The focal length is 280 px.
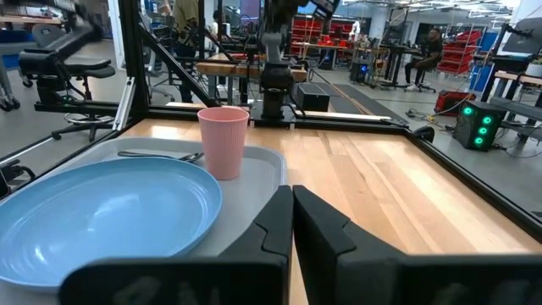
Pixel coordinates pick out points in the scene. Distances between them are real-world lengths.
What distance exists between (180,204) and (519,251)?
1.499 feet

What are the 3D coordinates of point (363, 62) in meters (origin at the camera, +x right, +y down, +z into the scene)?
(1.849, -1.756, 5.370)

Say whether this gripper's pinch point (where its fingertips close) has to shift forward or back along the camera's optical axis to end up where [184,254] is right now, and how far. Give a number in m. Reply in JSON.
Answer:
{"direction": "forward", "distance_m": 0.175}

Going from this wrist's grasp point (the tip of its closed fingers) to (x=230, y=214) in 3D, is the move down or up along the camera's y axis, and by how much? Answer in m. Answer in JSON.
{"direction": "down", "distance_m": 0.070}

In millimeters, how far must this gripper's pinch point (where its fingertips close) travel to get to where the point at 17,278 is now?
287

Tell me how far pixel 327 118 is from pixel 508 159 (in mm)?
3272

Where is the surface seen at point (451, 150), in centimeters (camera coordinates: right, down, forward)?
(209.2, -0.2, 310.0)

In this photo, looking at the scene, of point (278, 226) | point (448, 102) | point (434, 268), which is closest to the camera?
point (434, 268)

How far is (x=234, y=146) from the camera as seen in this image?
43.8 centimetres

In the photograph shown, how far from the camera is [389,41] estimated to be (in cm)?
511.9

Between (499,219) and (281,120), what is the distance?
1.646 feet

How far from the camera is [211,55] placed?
2.538 metres

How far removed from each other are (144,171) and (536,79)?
389.0 centimetres

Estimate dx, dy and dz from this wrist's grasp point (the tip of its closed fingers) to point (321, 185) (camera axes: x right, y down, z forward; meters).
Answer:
(0.077, 0.043, 0.360)

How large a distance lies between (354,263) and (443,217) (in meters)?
0.440

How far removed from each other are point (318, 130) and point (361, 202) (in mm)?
344

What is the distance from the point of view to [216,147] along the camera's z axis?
0.430m

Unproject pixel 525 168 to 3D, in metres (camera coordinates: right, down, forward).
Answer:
(2.638, 0.183, 2.766)

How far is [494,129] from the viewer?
10.196ft

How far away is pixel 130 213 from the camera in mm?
351

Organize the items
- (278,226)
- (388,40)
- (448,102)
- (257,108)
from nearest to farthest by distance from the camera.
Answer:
(278,226) → (257,108) → (448,102) → (388,40)

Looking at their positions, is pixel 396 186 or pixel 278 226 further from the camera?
pixel 396 186

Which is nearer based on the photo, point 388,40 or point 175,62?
point 175,62

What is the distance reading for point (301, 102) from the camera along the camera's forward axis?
9.431 ft

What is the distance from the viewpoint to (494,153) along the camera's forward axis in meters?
3.085

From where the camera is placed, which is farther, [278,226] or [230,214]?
[230,214]

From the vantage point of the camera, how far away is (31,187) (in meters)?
0.323
